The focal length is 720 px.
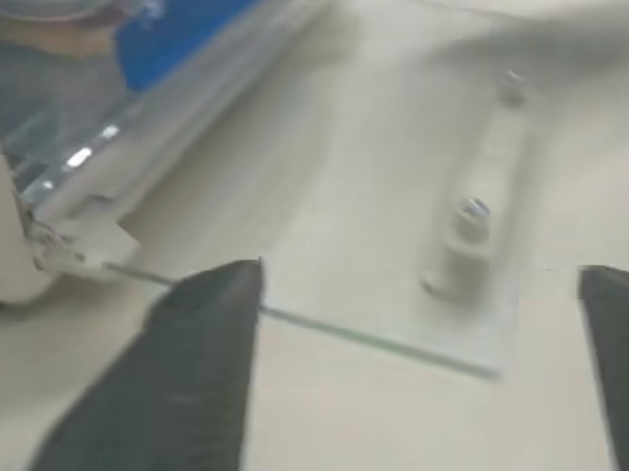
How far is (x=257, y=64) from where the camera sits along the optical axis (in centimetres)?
31.9

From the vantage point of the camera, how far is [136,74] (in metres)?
0.247

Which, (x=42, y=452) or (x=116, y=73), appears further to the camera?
(x=116, y=73)

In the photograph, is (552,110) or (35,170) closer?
(35,170)

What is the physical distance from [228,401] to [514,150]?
26.4 centimetres

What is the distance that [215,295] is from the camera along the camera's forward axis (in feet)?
0.277

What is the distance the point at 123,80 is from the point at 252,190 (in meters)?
0.074

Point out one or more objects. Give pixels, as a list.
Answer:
- door handle [474, 197]

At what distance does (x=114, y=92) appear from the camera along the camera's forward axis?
0.244m

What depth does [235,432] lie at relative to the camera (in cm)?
8.2

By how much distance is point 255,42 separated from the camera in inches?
12.74

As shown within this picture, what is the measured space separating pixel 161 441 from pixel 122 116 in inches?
7.91

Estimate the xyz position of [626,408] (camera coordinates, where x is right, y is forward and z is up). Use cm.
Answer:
(3.7, 8.2, -2.1)

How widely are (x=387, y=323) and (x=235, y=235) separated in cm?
7.2

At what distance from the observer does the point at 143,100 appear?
0.258 m

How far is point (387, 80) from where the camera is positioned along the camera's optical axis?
0.362 meters

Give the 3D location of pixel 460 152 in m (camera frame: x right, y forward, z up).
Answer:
(0.066, 0.317, 0.037)
